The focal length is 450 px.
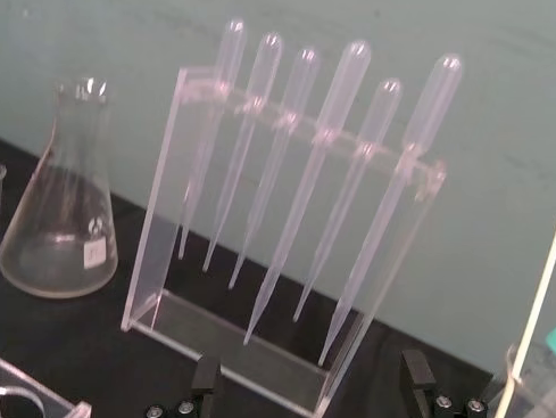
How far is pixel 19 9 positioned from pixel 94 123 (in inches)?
25.41

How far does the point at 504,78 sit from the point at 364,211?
24.7cm

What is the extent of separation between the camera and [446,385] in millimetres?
371

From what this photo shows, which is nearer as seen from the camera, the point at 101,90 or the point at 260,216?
the point at 260,216

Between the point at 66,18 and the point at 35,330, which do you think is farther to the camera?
the point at 66,18

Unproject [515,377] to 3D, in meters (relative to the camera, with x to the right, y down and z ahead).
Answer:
(0.144, 0.102, 0.267)

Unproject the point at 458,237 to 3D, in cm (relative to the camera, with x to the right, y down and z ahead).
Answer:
(25.6, 4.0, 62.9)

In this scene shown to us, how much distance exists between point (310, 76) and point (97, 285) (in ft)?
0.740

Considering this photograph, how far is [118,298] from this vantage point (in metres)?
0.345

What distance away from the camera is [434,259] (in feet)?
2.130

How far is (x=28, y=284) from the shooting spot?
0.318 meters

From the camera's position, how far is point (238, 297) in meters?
0.390

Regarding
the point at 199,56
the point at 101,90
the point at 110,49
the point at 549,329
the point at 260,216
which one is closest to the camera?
the point at 260,216

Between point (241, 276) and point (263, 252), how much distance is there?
12.12 inches

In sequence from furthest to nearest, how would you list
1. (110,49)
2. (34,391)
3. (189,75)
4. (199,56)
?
(110,49), (199,56), (189,75), (34,391)

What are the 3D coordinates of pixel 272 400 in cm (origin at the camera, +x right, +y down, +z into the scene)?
(-0.4, 13.0, 30.2)

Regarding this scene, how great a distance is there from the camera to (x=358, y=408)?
320mm

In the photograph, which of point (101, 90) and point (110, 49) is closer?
point (101, 90)

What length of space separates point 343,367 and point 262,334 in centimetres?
8.7

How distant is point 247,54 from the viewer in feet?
2.177

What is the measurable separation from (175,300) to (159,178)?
125mm

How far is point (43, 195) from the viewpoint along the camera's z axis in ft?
1.018

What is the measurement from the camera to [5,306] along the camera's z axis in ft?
1.004
